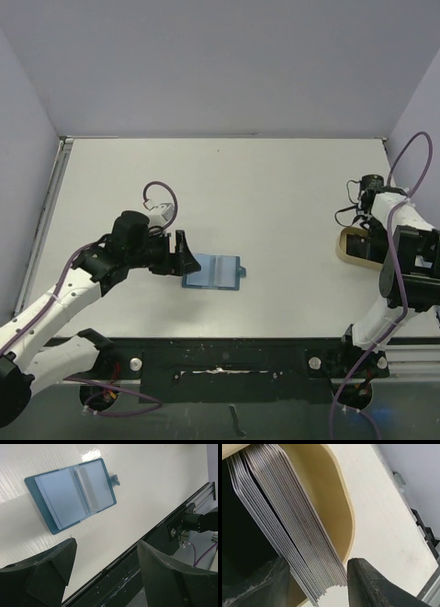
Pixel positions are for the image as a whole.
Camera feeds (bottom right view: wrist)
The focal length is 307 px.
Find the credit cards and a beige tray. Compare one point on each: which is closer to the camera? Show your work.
Credit cards: pixel (282, 503), depth ≈ 14.3 cm
Beige tray: pixel (343, 507), depth ≈ 18.2 cm
Compare the depths: 14.3 < 18.2
Closer to the camera: credit cards
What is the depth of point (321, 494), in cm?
19.0
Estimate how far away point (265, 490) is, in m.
0.138
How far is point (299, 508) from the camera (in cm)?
14.7
